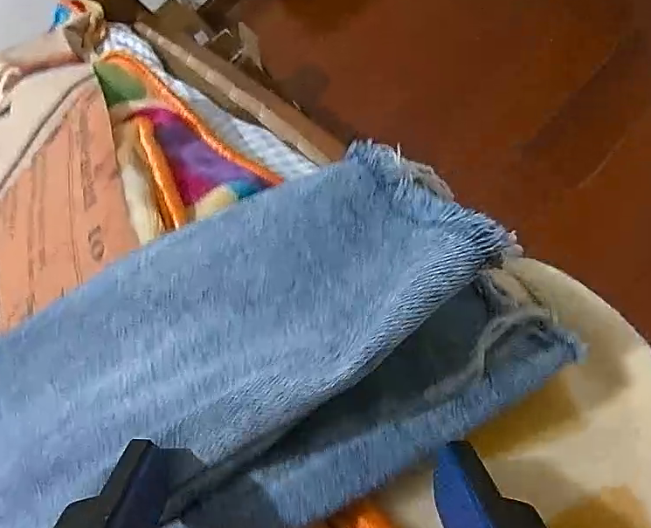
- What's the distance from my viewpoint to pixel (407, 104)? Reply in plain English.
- It's roughly 0.948 meters from the lens.
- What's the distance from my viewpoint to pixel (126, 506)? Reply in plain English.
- It's roughly 0.086 meters from the lens.
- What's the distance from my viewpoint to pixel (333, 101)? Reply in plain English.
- It's roughly 1.063 meters from the lens.
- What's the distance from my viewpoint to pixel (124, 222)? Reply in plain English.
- It's roughly 0.245 meters from the lens.
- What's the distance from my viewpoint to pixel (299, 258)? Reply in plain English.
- It's roughly 0.164 meters from the lens.
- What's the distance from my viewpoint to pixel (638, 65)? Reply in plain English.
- It's roughly 0.729 meters from the lens.
